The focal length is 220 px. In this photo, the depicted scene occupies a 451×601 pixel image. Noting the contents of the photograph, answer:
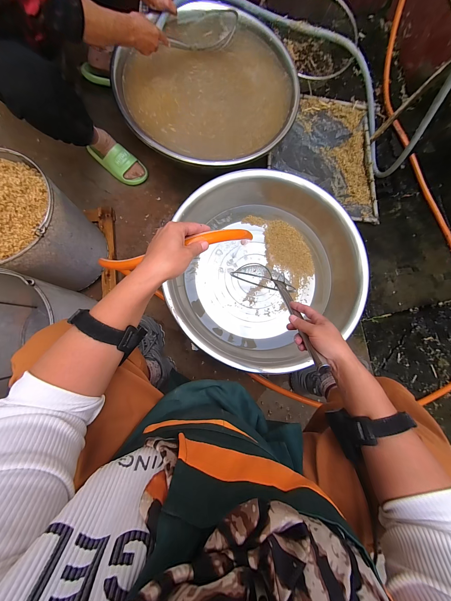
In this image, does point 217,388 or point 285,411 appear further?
point 285,411

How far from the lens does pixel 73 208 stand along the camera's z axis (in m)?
0.615

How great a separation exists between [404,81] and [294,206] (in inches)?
39.91

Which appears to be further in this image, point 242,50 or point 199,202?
point 242,50

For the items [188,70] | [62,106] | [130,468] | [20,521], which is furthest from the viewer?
[188,70]

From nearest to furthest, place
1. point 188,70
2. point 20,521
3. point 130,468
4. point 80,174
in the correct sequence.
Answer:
point 20,521, point 130,468, point 188,70, point 80,174

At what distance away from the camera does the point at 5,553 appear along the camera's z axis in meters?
0.140

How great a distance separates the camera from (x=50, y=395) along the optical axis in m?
0.245

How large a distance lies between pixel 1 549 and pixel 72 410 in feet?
0.413

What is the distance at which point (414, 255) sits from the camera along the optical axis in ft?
3.138

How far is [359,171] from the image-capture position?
3.312 feet

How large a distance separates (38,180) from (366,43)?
5.162 feet

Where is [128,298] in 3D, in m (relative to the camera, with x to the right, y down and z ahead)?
(-0.123, -0.002, 0.273)

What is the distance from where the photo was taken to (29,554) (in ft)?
0.421

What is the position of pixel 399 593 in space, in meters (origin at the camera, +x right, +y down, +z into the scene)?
(0.166, 0.280, 0.208)

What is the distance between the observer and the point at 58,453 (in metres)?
0.215

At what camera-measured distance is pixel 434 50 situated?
90.9 cm

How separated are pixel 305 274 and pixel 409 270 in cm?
48.9

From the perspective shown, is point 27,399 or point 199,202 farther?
point 199,202

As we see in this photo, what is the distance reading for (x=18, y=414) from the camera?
0.231 metres

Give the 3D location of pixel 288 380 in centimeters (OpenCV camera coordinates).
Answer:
(23.7, 30.2, 82.1)

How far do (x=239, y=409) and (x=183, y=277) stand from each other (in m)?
0.467

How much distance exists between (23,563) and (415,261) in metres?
1.298
